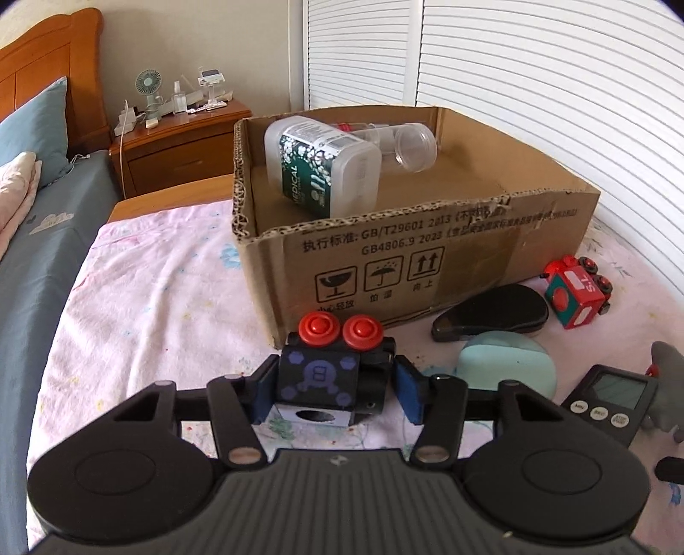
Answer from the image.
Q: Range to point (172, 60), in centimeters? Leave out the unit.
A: 91.1
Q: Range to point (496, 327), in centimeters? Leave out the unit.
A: 17.1
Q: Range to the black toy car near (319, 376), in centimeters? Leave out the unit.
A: 12.5
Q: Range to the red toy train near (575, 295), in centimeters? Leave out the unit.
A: 16.8
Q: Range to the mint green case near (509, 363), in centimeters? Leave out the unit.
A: 14.1
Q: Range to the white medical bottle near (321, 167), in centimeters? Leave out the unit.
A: 19.4
